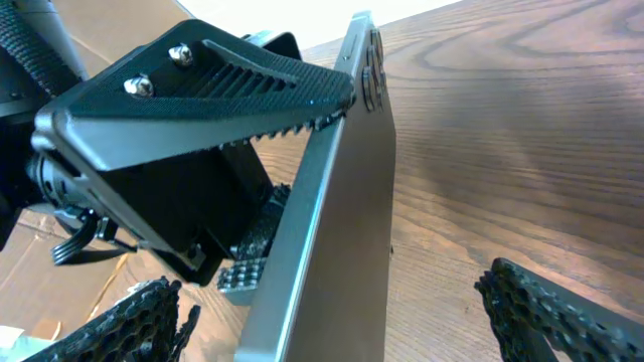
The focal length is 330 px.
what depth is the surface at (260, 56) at 4.1 inches
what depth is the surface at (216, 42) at 4.3 inches
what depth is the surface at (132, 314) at 2.9 inches
